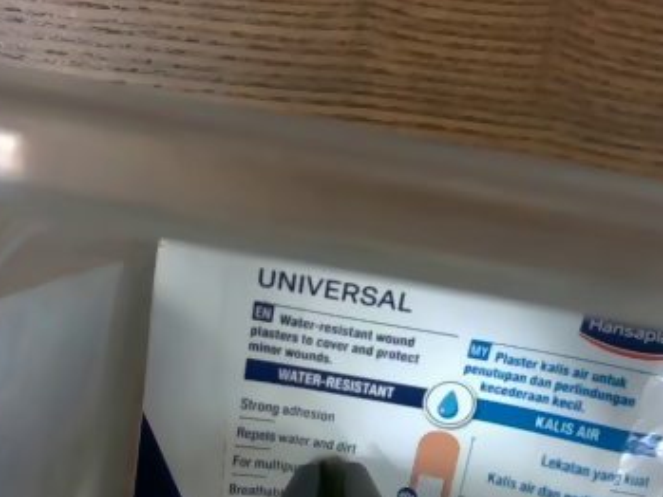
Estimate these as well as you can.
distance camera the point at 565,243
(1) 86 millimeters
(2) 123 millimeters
(2) 123 millimeters
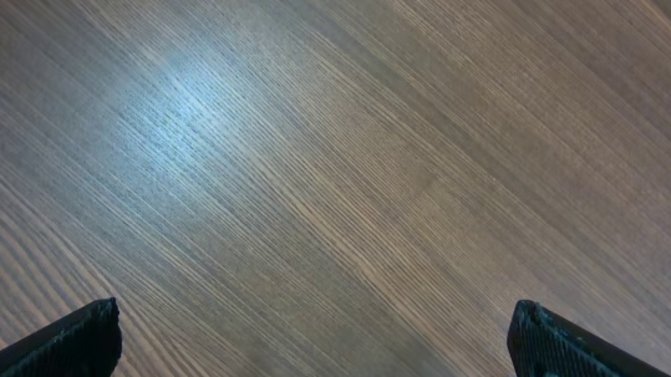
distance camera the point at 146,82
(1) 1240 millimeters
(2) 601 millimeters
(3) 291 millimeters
(3) 291 millimeters
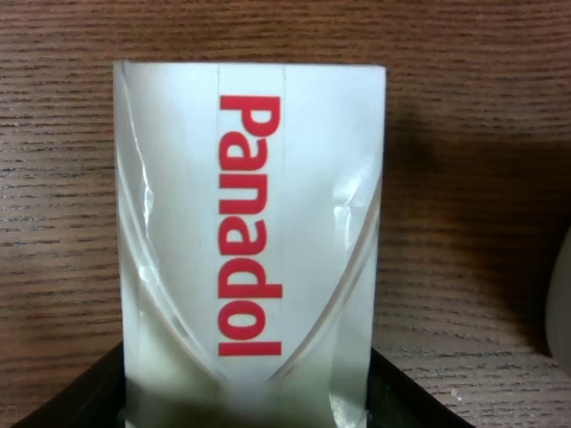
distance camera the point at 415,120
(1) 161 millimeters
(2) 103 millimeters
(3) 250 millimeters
(2) 103 millimeters
